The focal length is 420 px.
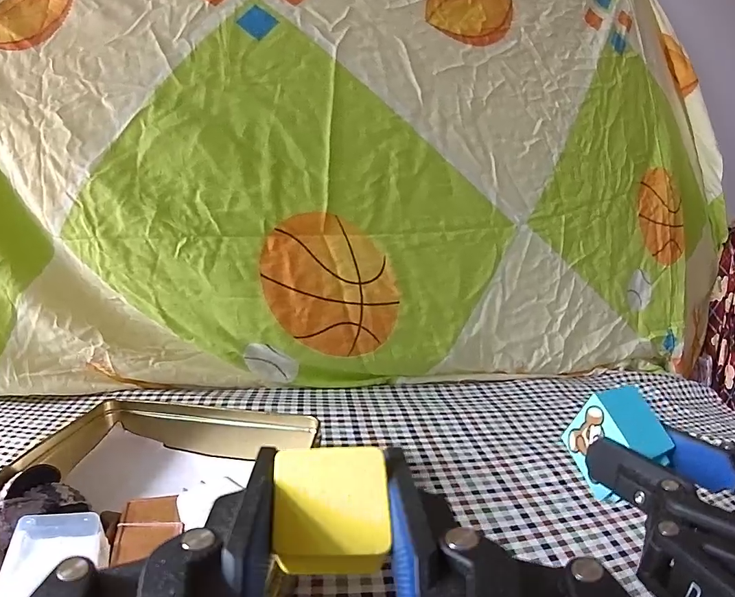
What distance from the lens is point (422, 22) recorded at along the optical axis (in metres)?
0.44

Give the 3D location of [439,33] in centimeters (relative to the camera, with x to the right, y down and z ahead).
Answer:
(9.6, -33.3, 44.5)

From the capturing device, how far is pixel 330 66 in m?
0.42

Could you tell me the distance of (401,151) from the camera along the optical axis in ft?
1.48

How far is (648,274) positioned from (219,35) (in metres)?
0.68

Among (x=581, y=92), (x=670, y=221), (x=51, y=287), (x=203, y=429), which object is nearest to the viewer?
(x=203, y=429)

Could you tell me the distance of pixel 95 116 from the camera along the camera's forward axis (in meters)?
0.36

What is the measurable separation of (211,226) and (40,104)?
26.8cm

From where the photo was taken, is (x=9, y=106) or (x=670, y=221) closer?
(x=9, y=106)

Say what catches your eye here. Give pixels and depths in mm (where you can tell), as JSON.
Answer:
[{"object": "clear plastic box", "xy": [51, 547]}, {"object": "gold tin", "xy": [212, 427], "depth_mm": 314}, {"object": "basketball-print sheet", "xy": [329, 160], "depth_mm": 432}, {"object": "yellow block", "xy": [329, 506], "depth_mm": 91}]

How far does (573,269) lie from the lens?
53.1cm

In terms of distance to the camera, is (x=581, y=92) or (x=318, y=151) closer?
(x=318, y=151)

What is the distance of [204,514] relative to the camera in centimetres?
17.8

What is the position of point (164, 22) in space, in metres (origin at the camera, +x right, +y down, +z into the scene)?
(-0.216, -0.325, 0.360)

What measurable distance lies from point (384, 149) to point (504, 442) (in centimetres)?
33.1

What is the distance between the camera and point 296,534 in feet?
0.28

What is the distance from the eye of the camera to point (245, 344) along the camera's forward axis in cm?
45.4

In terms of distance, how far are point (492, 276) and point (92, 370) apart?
0.50m
